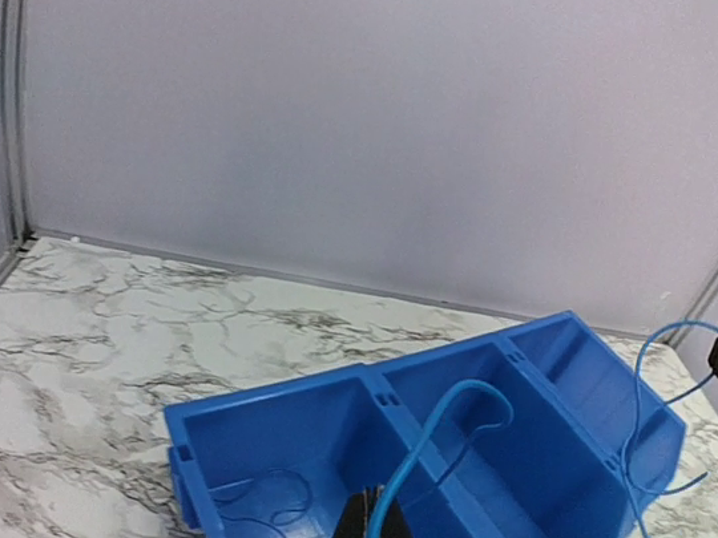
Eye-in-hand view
Quick one: depth of the point at (678, 33) (inches)? Number only. Answer: 17.5
If I drew a straight line from the point at (426, 19) to the point at (447, 524), how long would it be (inches)? Number only. Answer: 19.0
ok so the point at (447, 524) and the point at (446, 20), which one is further away from the camera in this shot Answer: point at (446, 20)
Calculate the distance from the point at (678, 33) to the point at (298, 288). Report lengths in inches. Number only. Answer: 24.9
What is the true 3D distance from the point at (446, 20) to the point at (536, 205) (inches)? Number only. Answer: 11.0
please estimate depth for the point at (298, 288)
Report lengths in inches. Number only. Answer: 22.8
Say the depth of the point at (379, 512). Report lengths in inches. Number only. Answer: 3.1
Checking: how far is the point at (536, 205) from my camera right now (inches)? Number only. Answer: 23.1
